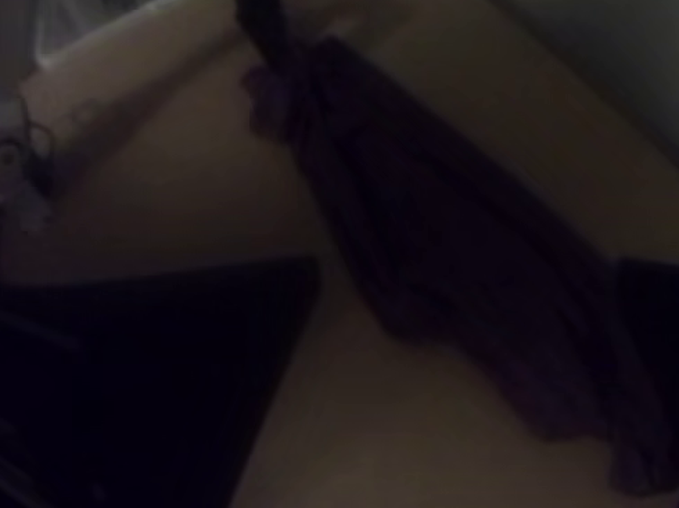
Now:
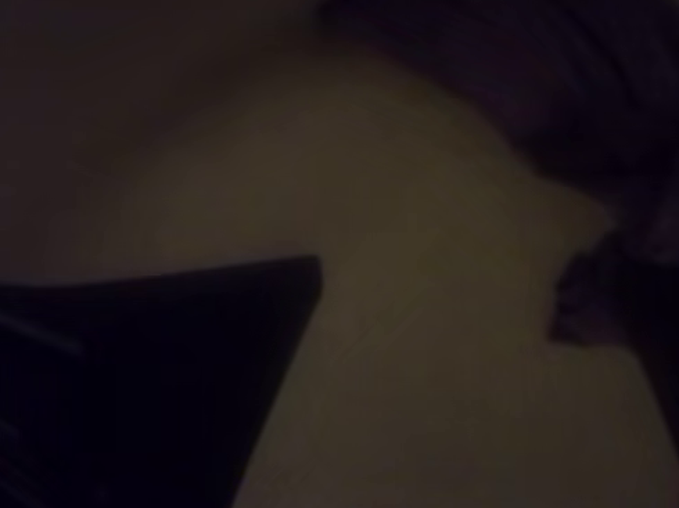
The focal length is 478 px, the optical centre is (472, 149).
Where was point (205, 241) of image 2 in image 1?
[281, 441]
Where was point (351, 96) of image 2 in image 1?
[358, 354]
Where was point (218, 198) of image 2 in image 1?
[286, 417]
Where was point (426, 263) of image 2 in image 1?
[413, 447]
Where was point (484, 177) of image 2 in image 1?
[444, 396]
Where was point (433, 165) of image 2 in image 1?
[412, 391]
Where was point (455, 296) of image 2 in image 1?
[432, 465]
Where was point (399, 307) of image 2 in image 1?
[400, 473]
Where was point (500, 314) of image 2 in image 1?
[461, 473]
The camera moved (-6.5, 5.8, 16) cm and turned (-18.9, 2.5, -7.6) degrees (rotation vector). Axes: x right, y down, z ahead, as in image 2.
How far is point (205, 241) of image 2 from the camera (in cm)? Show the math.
In image 1: (281, 441)
Lens distortion: too large to triangulate
Depth by eye ~ 20.3 cm
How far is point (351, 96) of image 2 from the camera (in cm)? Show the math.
In image 1: (358, 354)
Lens distortion: too large to triangulate
Depth by eye ~ 23.9 cm
